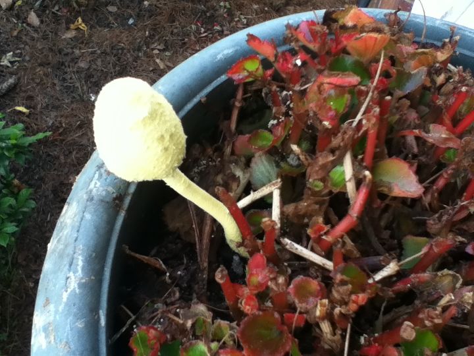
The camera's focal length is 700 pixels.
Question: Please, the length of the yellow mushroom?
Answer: 3.5 in

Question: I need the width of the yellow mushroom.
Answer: 1.4 in

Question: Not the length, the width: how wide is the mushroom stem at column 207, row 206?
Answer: 0.3 in

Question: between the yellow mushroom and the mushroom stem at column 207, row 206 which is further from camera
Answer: The mushroom stem

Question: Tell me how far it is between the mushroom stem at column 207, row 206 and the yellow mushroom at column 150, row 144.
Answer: 2.6 in

